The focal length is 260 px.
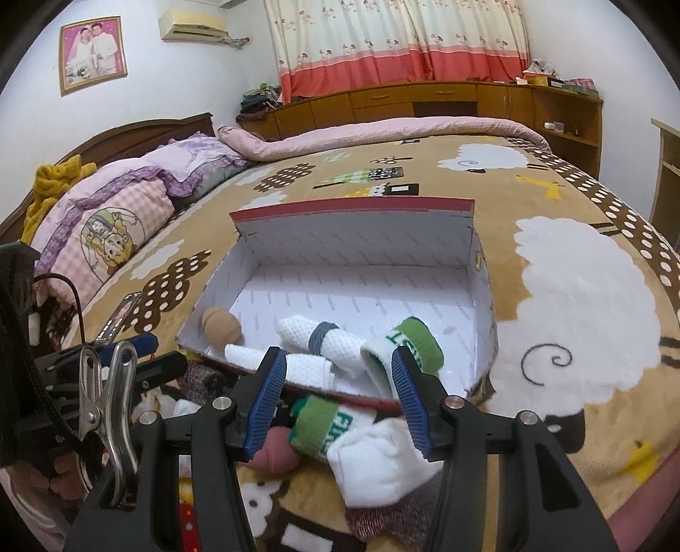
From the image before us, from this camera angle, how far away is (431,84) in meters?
1.66

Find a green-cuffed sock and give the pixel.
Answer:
(412, 343)

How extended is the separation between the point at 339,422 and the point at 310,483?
0.07 m

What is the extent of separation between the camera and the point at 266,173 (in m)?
0.98

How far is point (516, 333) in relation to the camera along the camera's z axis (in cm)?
19.5

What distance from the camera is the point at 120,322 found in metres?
0.38

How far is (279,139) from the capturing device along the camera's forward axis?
2.26 metres

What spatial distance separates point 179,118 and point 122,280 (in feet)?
5.77

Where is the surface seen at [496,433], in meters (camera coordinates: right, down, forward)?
(0.050, 0.048, 0.063)

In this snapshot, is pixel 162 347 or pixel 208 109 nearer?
pixel 162 347

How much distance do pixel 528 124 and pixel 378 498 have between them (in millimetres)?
2462

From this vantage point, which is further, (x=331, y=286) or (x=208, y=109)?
(x=208, y=109)

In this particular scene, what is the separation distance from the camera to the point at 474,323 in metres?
0.21

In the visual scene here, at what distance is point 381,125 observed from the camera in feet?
3.62

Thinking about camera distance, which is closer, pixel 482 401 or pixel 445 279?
pixel 482 401

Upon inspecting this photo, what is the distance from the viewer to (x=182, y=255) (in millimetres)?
554

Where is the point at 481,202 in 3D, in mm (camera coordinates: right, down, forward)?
(249, -147, 398)

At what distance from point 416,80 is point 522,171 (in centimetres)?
209.2
